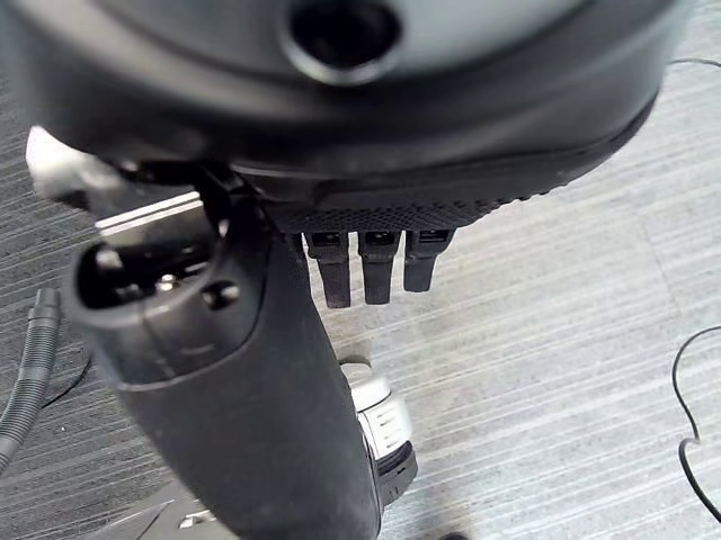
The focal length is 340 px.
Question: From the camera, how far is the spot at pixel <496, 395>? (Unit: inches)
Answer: approx. 22.8 in

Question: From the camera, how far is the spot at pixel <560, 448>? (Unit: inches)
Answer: approx. 22.7 in

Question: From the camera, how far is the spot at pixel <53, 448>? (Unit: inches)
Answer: approx. 23.8 in

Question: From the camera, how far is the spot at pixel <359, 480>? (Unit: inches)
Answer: approx. 4.7 in

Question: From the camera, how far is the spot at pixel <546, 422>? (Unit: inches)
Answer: approx. 22.6 in

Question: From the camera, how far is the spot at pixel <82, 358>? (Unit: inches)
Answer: approx. 24.6 in

